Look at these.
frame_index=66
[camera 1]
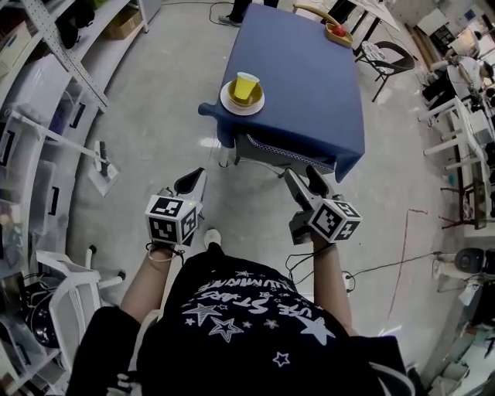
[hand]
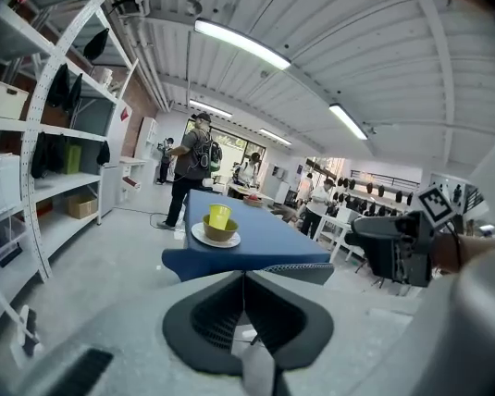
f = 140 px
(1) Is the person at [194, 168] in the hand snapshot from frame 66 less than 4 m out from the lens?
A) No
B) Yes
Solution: B
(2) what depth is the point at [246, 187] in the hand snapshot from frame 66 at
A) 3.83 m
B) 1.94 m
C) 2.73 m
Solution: C
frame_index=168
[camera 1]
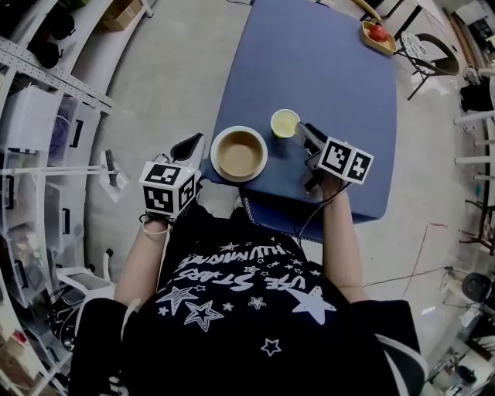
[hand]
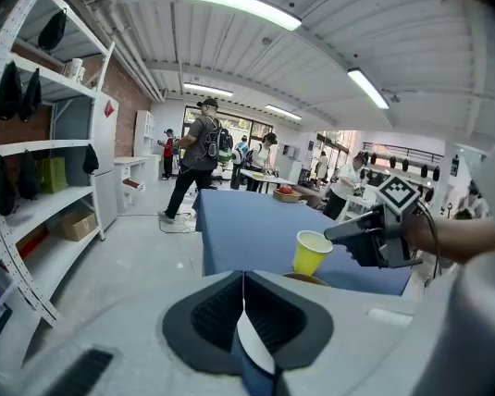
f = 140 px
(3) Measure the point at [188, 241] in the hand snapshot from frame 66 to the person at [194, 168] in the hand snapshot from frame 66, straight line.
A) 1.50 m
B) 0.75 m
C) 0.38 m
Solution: A
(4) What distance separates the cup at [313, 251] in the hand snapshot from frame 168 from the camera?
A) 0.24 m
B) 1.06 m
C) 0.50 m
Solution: A
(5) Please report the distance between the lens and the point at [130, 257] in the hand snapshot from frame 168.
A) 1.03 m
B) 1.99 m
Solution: A
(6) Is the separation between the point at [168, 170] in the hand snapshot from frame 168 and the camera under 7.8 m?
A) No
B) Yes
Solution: B
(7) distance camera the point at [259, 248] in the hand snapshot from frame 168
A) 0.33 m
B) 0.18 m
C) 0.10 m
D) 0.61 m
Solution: A
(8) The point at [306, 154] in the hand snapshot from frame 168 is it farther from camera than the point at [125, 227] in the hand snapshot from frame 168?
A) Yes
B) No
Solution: A
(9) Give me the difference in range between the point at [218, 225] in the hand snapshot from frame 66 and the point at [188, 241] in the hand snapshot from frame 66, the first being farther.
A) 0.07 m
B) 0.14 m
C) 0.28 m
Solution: A
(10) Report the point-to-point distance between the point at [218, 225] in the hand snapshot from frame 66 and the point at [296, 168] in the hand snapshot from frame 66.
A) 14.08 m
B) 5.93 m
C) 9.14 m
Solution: B
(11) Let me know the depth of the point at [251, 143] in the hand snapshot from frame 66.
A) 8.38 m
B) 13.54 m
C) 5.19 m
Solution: C
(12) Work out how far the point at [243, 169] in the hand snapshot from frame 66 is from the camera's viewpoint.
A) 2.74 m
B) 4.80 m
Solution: A
